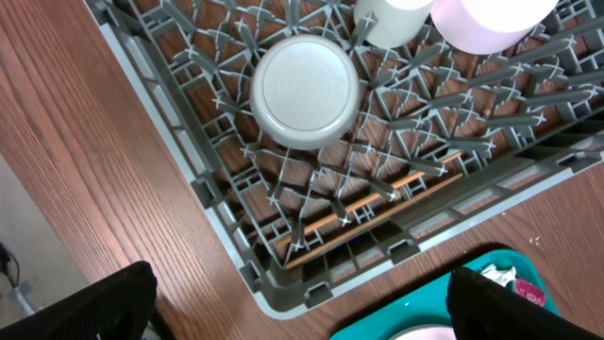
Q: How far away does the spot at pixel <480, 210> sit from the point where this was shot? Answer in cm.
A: 29 centimetres.
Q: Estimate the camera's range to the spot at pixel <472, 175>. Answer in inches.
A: 14 inches.
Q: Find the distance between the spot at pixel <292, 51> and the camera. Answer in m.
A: 0.28 metres.
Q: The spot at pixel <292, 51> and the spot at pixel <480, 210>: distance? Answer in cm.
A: 23 centimetres.
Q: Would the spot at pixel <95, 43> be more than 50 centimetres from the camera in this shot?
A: No.
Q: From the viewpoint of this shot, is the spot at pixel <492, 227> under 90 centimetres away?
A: Yes.
